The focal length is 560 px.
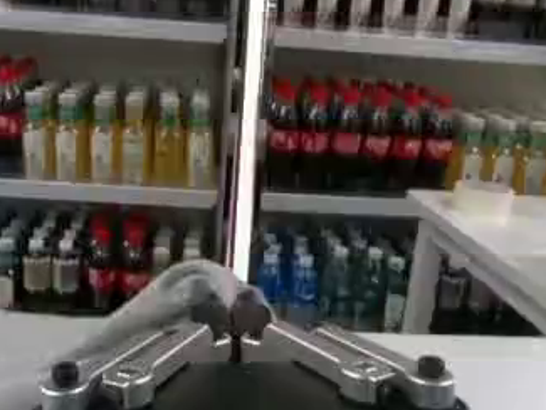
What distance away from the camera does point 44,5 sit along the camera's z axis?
1.141m

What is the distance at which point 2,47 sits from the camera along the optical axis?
4.572 ft

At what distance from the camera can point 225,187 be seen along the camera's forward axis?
44.98 inches

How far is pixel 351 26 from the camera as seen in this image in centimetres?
123.2

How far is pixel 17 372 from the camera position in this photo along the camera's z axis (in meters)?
0.401

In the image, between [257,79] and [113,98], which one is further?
[113,98]

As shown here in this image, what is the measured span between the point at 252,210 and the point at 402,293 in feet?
1.441

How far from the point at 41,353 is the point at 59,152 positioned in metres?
0.837

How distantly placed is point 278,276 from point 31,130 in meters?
0.642

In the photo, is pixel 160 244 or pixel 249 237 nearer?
pixel 249 237

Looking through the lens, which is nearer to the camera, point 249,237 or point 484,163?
point 249,237

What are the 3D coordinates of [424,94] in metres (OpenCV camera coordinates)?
(0.371, -0.274, 1.422)

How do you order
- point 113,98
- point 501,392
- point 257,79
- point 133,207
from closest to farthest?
1. point 501,392
2. point 257,79
3. point 113,98
4. point 133,207

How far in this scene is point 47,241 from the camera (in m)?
1.251

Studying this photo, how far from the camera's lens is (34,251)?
1212mm

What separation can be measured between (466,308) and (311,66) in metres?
0.720

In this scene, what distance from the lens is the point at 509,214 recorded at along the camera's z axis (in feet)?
3.320

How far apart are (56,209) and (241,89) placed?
658 mm

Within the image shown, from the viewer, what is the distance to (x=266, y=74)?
108.1 cm

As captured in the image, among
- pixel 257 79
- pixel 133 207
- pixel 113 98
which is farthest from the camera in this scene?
pixel 133 207

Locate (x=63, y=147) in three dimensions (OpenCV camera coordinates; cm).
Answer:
(-46.1, -12.7, 117.7)

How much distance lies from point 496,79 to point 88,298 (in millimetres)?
1244

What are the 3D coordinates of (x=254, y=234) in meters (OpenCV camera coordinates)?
(-0.042, 0.061, 1.169)
